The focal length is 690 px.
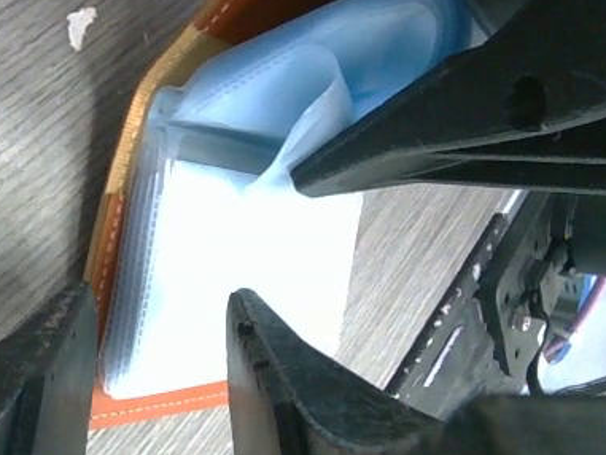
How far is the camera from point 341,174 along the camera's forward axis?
156mm

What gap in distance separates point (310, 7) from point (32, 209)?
0.248 ft

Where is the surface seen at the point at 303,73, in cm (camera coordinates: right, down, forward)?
(-0.1, -3.0, 13.8)

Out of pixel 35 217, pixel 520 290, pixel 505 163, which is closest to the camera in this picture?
pixel 35 217

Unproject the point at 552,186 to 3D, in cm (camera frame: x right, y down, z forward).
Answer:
(5.3, -0.9, 16.3)

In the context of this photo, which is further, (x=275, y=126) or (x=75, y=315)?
(x=275, y=126)

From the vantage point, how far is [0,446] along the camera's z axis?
0.202 feet

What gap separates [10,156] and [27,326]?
47 millimetres

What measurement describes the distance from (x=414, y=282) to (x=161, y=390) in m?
0.153

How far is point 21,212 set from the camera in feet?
0.460

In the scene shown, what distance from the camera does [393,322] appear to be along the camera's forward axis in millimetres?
289

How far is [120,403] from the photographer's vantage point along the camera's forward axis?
0.541 ft

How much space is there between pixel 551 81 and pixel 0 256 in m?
0.107

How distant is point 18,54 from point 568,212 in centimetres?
32.7

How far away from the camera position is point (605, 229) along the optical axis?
390 millimetres

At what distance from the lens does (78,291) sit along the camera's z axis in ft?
0.416

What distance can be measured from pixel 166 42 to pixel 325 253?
80 millimetres

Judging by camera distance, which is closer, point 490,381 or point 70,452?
point 70,452

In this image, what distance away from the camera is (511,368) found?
38.4 centimetres

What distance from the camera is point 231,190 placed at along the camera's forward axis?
16.5 cm

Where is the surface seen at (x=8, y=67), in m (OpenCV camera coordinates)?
(-0.061, -0.033, 0.133)

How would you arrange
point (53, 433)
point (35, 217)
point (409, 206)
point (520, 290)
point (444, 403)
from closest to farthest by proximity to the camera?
point (53, 433) < point (35, 217) < point (409, 206) < point (444, 403) < point (520, 290)

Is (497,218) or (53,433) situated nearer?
(53,433)
